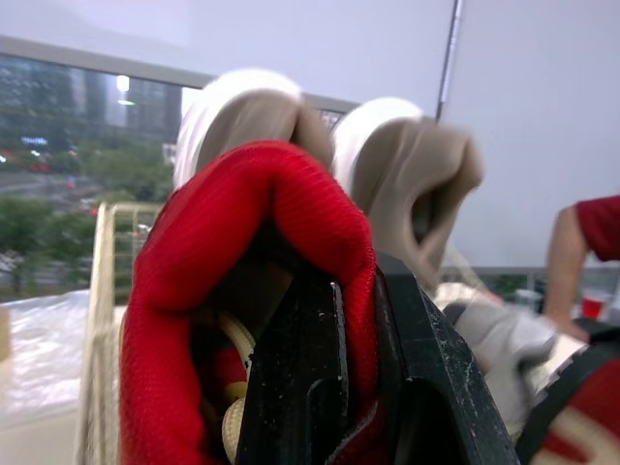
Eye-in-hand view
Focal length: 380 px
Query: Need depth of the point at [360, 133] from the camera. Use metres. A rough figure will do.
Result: It's about 0.25 m away.
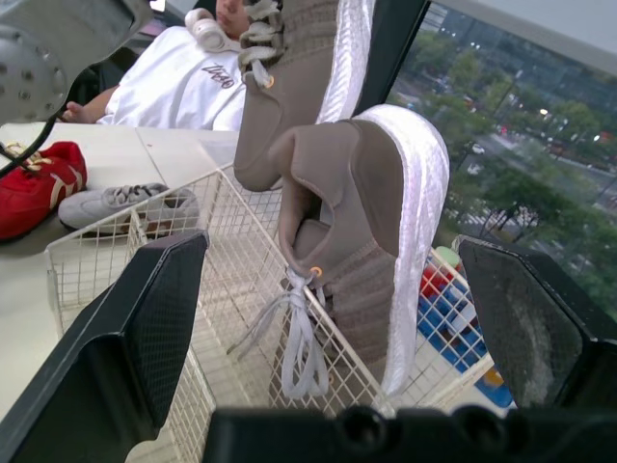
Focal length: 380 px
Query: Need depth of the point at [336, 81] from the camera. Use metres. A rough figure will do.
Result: It's about 0.24 m away.
